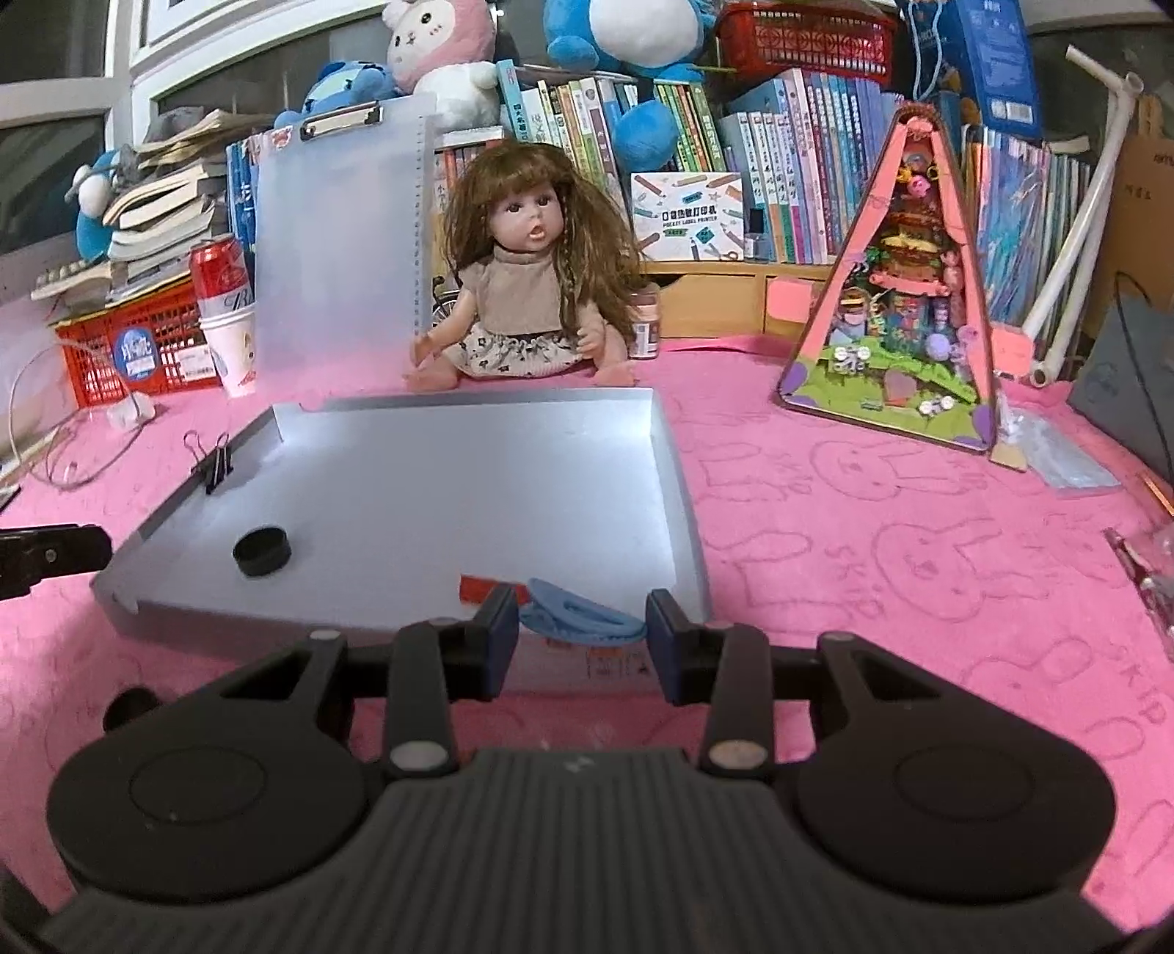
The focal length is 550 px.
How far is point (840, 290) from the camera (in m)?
0.357
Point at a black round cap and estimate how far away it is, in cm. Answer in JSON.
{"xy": [263, 551], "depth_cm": 25.7}
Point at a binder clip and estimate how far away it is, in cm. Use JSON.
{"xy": [213, 465], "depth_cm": 30.8}
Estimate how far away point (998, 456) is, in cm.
32.9
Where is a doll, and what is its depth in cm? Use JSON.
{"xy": [540, 249], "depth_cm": 47.1}
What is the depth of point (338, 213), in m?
0.498
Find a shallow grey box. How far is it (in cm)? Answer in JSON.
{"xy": [393, 498], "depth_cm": 31.9}
